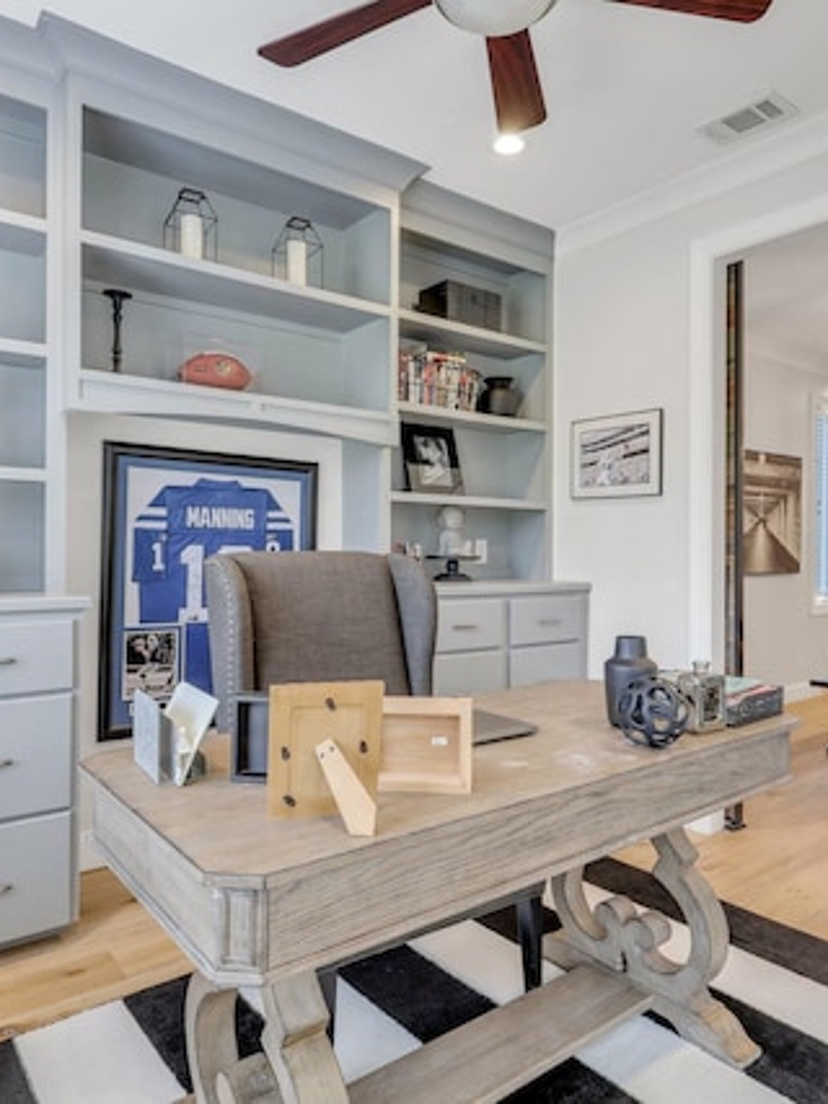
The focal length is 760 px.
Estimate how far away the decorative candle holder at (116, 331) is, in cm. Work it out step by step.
Endpoints: (117, 288), (117, 373)
Actual size ≈ 31.5 cm
Size in pixels = 373 − 288 = 85 px
Distance = focal length × actual size / size in pixels = 760 × 31.5 / 85 = 281.6 cm
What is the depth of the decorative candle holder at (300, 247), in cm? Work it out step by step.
Endpoints: (298, 215), (297, 285)
Actual size ≈ 30.0 cm
Size in pixels = √((298 − 297)² + (285 − 215)²) = 70 px
Distance = focal length × actual size / size in pixels = 760 × 30.0 / 70 = 325.7 cm
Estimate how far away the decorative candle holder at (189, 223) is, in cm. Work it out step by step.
Endpoints: (189, 186), (189, 257)
Actual size ≈ 27.4 cm
Size in pixels = 257 − 186 = 71 px
Distance = focal length × actual size / size in pixels = 760 × 27.4 / 71 = 293.3 cm
